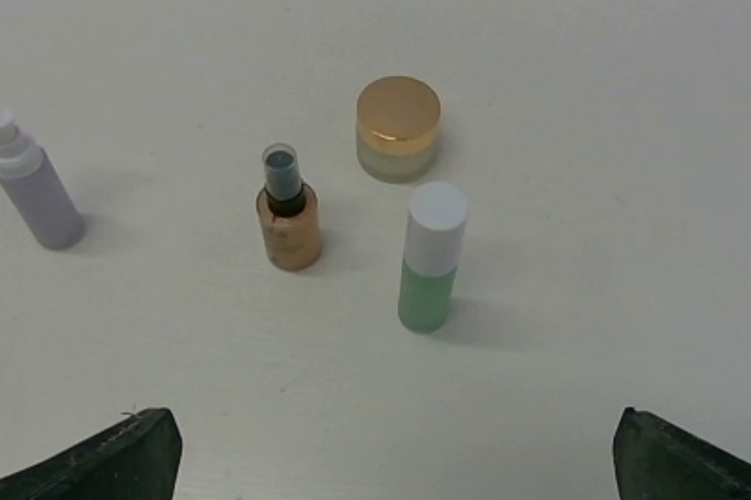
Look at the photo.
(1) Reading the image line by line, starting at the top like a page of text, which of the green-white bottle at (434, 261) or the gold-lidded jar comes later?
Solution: The green-white bottle.
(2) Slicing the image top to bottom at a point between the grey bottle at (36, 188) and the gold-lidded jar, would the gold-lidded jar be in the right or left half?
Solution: Right.
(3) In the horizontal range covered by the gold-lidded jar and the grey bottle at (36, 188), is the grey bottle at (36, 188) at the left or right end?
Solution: Left.
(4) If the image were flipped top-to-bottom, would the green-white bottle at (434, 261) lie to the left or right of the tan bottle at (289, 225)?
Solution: Right.
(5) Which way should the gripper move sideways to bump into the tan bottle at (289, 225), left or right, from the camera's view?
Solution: Left.
